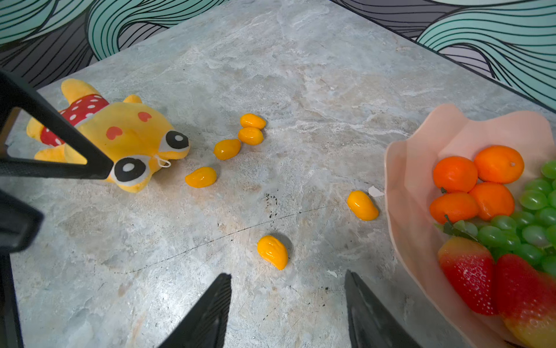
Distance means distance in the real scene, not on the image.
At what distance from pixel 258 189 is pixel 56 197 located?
0.285 meters

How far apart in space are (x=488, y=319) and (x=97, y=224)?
1.426ft

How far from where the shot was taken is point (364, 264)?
0.223 m

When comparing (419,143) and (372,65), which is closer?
(419,143)

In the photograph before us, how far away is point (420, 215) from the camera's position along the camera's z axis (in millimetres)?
230

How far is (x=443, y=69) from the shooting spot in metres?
0.362

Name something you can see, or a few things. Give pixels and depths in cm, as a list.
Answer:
- peach fruit bowl [403,180]: 22.9 cm
- yellow plush toy [126,135]: 22.5 cm

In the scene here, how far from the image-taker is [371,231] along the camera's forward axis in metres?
0.239

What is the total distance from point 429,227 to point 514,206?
3.53 inches

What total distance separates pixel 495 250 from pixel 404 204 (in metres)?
0.084

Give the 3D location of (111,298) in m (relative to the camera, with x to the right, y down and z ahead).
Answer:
(-0.195, 0.132, 0.218)

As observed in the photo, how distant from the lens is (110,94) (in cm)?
36.6

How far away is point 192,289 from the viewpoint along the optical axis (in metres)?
0.218

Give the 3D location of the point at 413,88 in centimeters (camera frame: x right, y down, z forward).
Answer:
(22.4, -13.7, 34.3)

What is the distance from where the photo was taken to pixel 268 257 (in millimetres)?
214

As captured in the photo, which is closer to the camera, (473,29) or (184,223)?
(184,223)

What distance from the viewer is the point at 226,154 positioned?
279 millimetres

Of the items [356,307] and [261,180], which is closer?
[356,307]
